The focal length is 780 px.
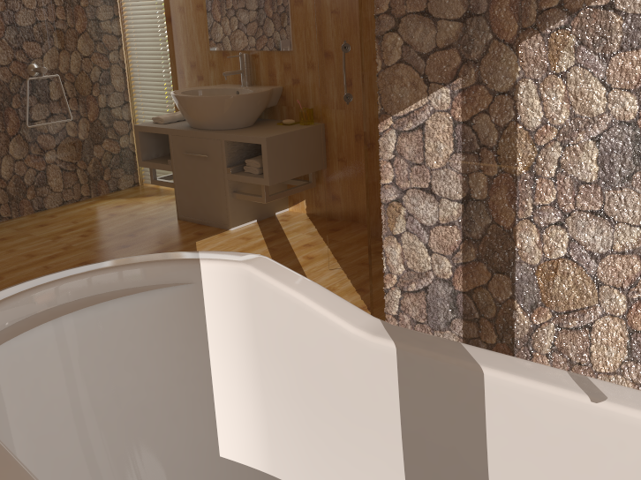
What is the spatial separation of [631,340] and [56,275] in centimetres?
166

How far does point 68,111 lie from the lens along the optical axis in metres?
5.11

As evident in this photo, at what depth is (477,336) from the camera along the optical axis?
2.73 meters

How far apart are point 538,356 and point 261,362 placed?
112 centimetres

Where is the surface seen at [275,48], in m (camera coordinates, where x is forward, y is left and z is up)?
(4.62, 0.27, 1.14)

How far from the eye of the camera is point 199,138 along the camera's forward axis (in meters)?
4.51

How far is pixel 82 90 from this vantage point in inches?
208

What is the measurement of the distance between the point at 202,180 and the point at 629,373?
2.84 meters

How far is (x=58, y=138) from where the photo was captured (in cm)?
521

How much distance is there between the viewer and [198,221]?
15.5ft

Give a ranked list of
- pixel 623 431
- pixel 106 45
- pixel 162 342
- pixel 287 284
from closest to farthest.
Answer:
pixel 623 431, pixel 287 284, pixel 162 342, pixel 106 45

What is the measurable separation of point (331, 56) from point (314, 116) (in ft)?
3.68

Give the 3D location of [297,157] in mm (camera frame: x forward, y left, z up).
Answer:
(4400, 127, 466)

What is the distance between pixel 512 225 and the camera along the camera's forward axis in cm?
252

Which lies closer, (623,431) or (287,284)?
(623,431)

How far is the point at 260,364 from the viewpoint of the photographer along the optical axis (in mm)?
1874

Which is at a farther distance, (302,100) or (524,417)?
(302,100)

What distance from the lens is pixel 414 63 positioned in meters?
2.59

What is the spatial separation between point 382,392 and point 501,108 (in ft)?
3.79

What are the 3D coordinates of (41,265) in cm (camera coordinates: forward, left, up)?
(413, 147, -13)

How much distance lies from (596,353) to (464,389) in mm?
1105

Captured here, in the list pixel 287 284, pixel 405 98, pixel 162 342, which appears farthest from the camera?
pixel 405 98
